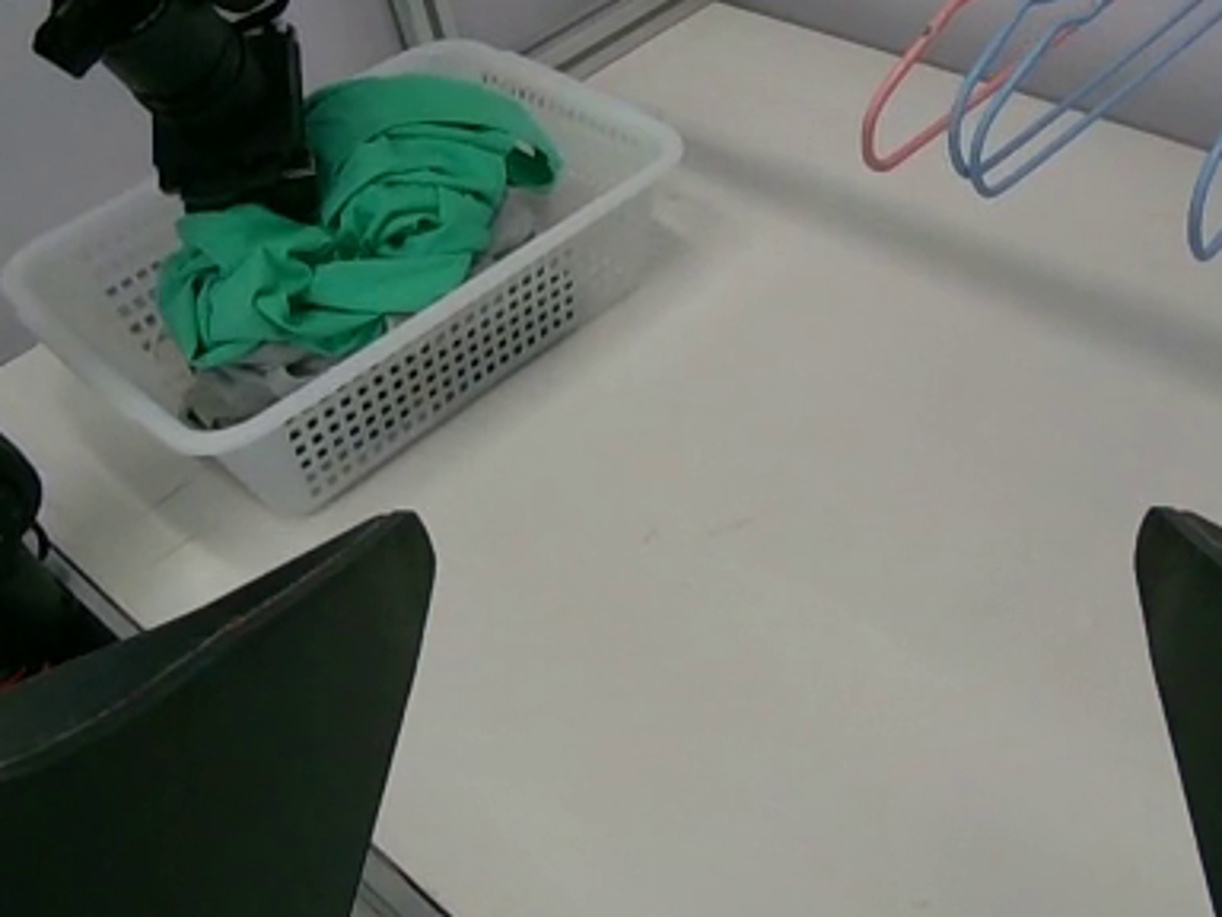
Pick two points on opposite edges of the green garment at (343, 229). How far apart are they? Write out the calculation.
True size ≈ 23.0 cm
Opposite edges: (195, 367), (492, 93)
Size in the image = √((492 − 195)² + (367 − 93)²) = 404 px
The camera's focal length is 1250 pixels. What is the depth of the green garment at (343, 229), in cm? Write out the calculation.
Depth = focal length × true size ÷ size in the image = 1250 × 23.0 ÷ 404 = 71.2 cm
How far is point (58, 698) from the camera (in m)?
0.089
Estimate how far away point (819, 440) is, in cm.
71.8
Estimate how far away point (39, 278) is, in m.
0.728
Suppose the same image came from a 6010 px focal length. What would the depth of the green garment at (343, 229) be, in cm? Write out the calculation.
Depth = focal length × true size ÷ size in the image = 6010 × 23.0 ÷ 404 = 342.2 cm
